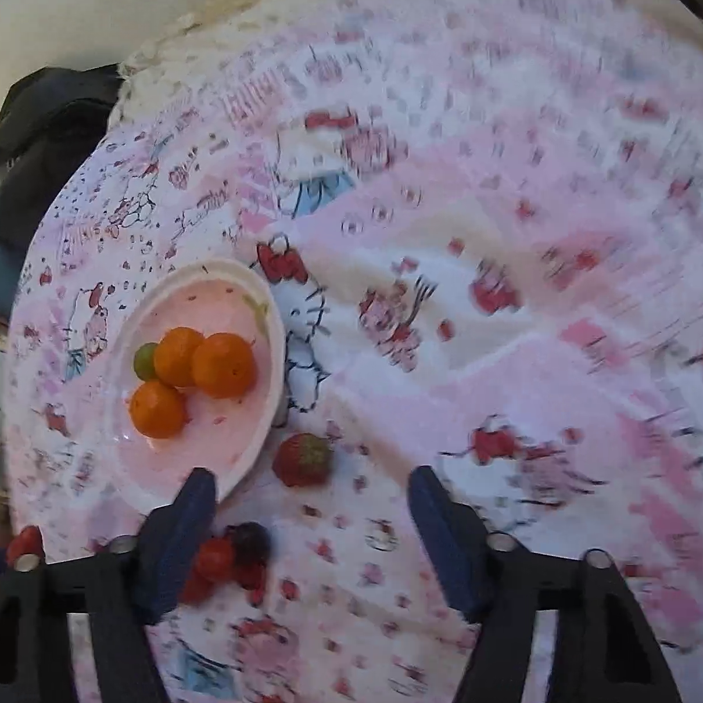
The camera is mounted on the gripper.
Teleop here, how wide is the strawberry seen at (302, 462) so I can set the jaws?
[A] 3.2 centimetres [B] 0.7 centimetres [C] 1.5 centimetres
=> A
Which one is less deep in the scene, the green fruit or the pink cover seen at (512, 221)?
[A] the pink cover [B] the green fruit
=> A
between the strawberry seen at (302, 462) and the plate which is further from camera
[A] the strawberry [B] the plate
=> B
